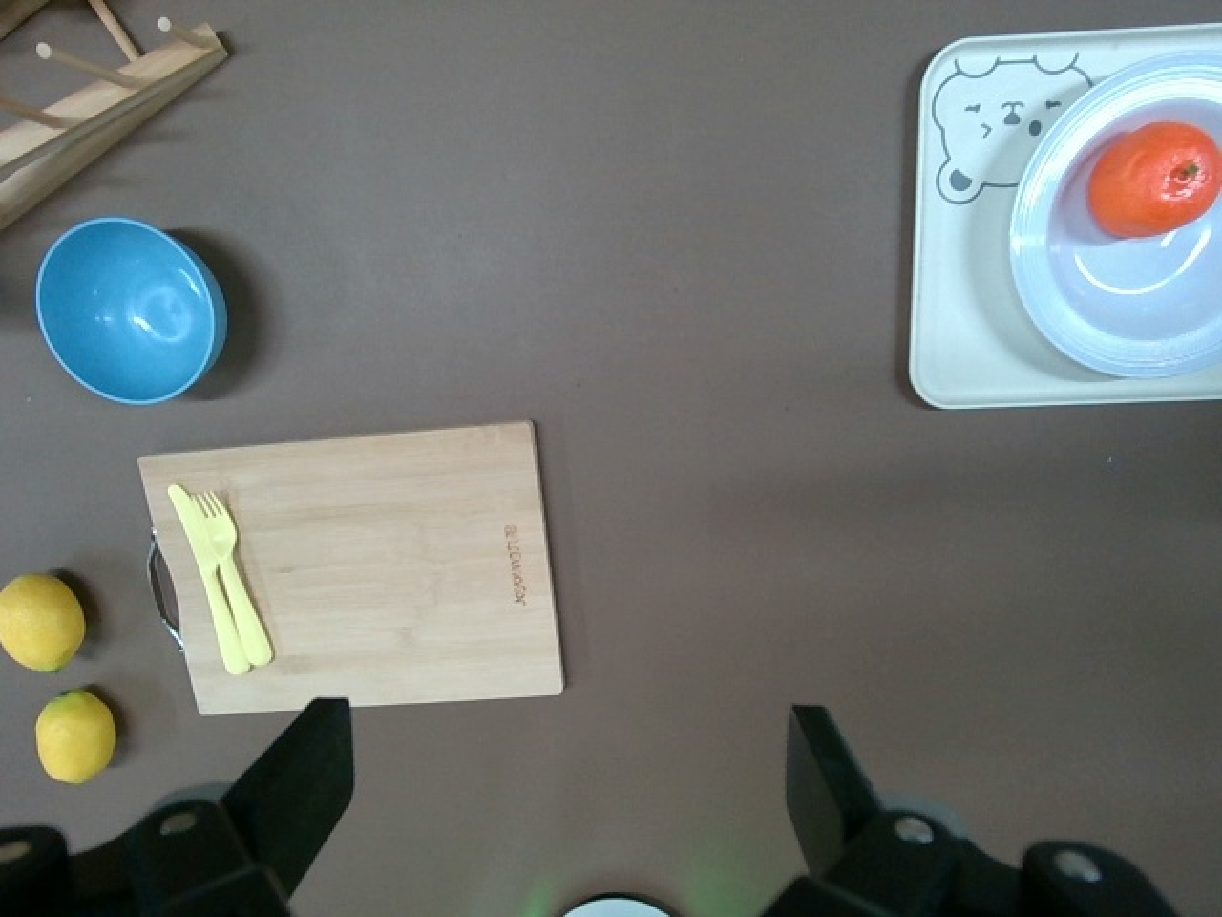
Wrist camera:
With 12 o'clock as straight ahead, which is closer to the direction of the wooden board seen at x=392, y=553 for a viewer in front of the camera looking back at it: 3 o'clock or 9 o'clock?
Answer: 3 o'clock
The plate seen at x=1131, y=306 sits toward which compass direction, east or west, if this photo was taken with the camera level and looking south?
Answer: west
